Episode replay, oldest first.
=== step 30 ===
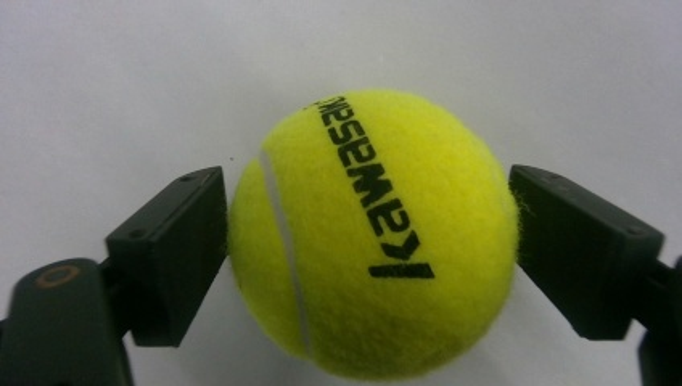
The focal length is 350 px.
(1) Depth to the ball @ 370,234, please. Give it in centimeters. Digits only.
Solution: 6.5
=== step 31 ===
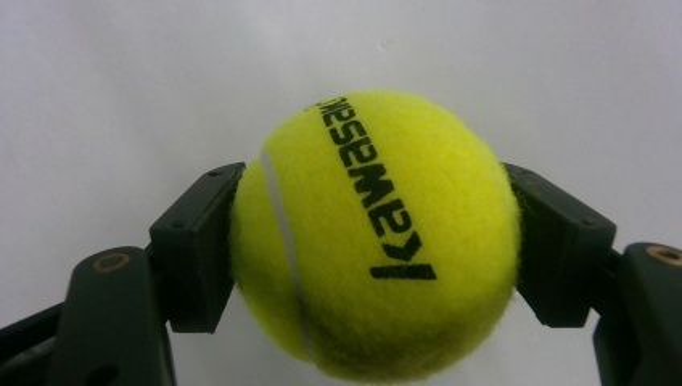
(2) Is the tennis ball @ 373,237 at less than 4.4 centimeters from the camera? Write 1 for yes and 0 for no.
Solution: 0
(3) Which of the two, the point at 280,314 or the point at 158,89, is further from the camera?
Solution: point at 158,89
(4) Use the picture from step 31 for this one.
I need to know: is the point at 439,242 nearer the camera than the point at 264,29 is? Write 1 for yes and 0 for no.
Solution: 1
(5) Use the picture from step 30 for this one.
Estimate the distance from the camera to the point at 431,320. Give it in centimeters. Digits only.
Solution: 6.4
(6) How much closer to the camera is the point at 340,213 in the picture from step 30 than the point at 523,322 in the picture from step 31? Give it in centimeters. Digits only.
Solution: 8.2
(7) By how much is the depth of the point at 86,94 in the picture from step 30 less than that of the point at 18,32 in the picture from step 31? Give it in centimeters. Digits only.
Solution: 2.3
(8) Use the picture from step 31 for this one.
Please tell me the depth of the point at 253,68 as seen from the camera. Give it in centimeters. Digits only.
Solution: 14.1
